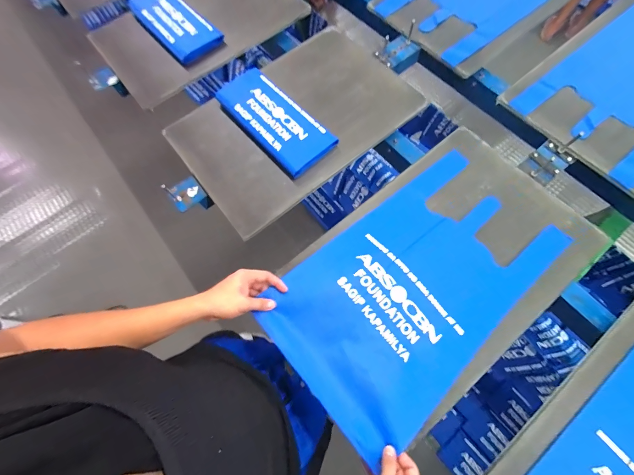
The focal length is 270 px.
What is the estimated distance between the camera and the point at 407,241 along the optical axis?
1.855ft

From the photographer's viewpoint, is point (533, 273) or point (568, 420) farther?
point (533, 273)

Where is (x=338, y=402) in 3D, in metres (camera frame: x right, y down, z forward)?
(0.035, 0.266, 0.443)

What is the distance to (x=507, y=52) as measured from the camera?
6.285ft

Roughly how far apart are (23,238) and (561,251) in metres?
2.420

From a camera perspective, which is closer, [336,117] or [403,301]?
[403,301]

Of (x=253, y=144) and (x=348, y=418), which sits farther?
(x=253, y=144)

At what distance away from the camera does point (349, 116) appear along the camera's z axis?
0.712 meters

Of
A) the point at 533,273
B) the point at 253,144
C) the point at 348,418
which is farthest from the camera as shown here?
the point at 253,144

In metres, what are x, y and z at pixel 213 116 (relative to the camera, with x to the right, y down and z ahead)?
(-0.270, -0.315, 0.716)

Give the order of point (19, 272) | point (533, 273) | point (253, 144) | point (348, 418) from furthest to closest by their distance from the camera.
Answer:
1. point (19, 272)
2. point (253, 144)
3. point (533, 273)
4. point (348, 418)

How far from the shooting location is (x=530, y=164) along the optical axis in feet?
2.187

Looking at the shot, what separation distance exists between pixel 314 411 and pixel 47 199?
6.749 feet

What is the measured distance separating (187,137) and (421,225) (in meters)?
0.629

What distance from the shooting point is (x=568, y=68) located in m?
0.729

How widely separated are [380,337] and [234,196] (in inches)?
17.40

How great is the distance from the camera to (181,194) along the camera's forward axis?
2.195ft

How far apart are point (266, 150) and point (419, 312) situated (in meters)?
0.496

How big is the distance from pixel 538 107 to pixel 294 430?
0.957 meters

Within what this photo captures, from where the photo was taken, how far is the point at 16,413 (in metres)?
0.143

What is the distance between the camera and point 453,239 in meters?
0.574

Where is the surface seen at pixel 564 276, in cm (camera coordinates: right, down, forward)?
(49.6, 7.8, 55.1)

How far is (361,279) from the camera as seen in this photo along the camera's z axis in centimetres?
51.4
